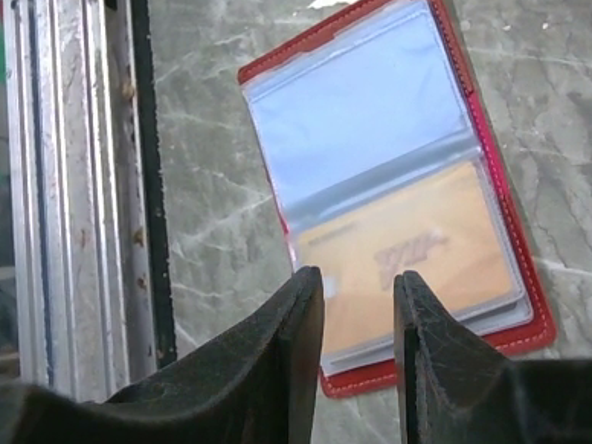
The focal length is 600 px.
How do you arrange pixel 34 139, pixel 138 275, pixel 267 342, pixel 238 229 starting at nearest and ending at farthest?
pixel 267 342
pixel 238 229
pixel 138 275
pixel 34 139

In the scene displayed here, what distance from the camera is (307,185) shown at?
265mm

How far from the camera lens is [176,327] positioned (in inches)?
12.45

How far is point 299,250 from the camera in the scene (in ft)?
0.875

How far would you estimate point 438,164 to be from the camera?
0.761 feet

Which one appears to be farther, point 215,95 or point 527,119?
point 215,95

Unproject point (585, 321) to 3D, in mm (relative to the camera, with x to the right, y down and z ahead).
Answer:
(105, 36, 207)

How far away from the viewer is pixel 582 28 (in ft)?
0.690

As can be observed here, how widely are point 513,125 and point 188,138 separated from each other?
0.550 ft

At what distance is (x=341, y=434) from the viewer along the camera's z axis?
10.33 inches

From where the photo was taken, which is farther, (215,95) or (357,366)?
(215,95)

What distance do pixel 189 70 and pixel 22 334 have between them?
190mm

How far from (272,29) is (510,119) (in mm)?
127

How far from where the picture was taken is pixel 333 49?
0.853 feet

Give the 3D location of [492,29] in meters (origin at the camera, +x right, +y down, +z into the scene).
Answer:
(0.078, -0.077, 0.230)

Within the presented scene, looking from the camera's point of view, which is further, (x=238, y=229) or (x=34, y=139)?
(x=34, y=139)

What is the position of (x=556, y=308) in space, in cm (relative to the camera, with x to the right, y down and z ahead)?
(9.6, 3.3, 21.3)

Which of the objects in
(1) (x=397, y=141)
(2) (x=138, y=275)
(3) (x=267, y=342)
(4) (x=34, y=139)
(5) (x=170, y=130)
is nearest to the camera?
(3) (x=267, y=342)

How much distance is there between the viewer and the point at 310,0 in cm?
27.9

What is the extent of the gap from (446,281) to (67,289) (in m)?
0.235

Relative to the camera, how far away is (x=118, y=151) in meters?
0.352

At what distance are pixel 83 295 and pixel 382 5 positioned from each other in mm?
231

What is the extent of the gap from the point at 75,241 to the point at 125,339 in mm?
67
